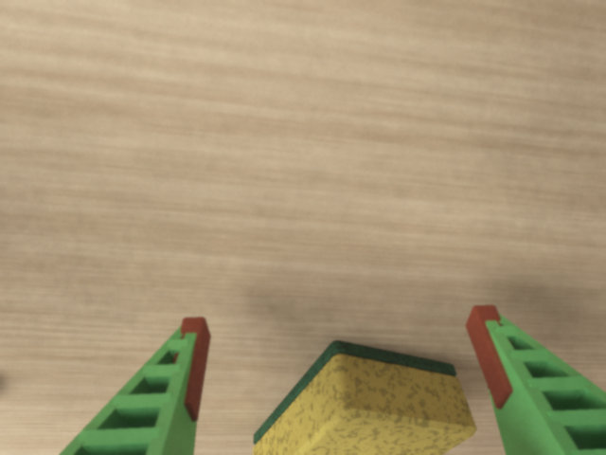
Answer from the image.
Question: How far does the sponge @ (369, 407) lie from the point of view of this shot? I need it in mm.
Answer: 165 mm

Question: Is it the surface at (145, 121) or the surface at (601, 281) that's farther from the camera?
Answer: the surface at (601, 281)

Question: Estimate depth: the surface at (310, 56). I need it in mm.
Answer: 102 mm

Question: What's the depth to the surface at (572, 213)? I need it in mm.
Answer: 143 mm

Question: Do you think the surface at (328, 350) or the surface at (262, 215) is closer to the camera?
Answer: the surface at (262, 215)

